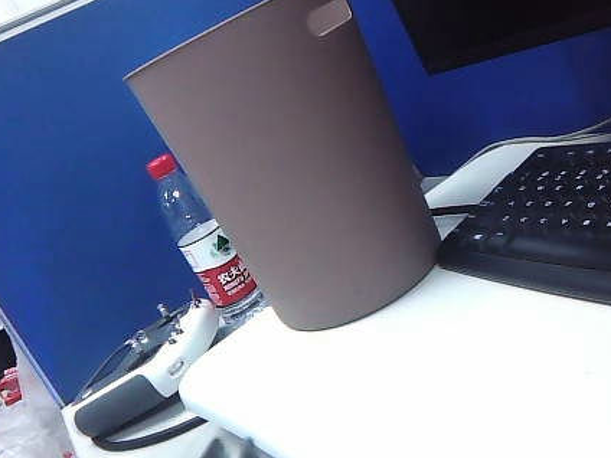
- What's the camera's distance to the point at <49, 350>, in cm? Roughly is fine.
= 82
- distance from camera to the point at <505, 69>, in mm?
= 709
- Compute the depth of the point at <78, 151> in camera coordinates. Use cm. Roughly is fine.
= 82
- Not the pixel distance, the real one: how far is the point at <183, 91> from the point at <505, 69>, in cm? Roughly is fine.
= 40
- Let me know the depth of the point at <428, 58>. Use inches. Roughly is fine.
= 22
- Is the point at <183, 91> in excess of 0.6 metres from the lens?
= No
